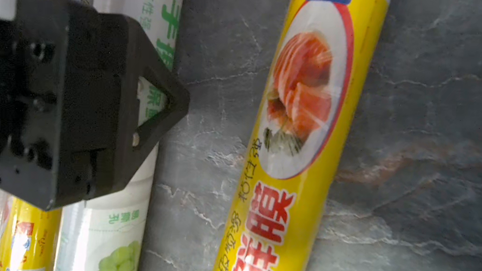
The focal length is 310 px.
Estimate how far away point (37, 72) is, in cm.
9.9
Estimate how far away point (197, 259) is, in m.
0.190
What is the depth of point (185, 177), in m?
0.194
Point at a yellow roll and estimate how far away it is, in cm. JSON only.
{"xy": [293, 164], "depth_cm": 12.8}
